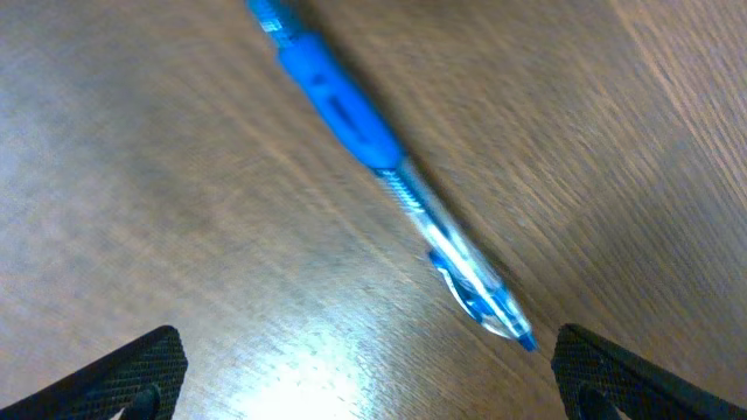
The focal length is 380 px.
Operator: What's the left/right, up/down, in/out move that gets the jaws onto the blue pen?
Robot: left: 0.7 cm; up: 5.2 cm; forward: 3.0 cm
